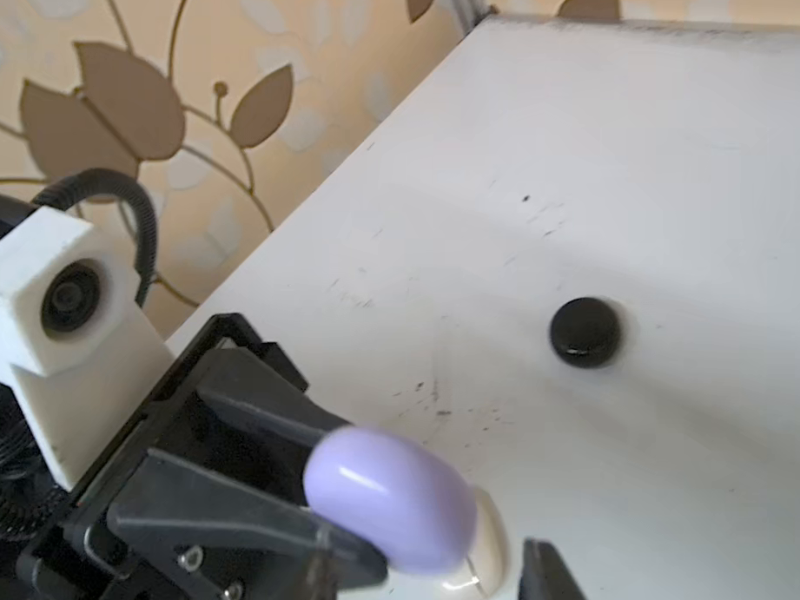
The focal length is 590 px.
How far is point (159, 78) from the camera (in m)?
0.624
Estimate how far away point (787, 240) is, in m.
0.400
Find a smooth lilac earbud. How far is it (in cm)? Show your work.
Position in the image: (380, 485)
Edge pixels: (318, 444), (469, 548)
Apparent span = √((469 - 318)² + (548 - 444)²) = 183 px
True span ≈ 4.8 cm
Depth = focal length · true span / apparent span = 590 · 4.8 / 183 = 15.5 cm
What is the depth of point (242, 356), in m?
0.207
